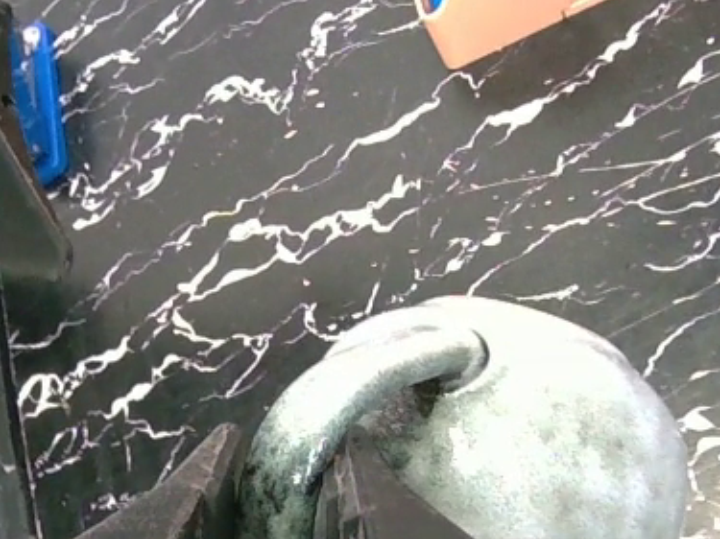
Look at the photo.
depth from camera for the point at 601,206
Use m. approx. 0.358 metres
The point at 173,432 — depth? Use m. approx. 0.406 metres
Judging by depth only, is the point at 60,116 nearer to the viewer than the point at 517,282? no
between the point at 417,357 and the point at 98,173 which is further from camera the point at 98,173
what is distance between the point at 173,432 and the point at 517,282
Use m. approx. 0.200 metres
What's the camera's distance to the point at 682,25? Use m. approx. 0.378 metres
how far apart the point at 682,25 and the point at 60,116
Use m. approx. 0.409 metres
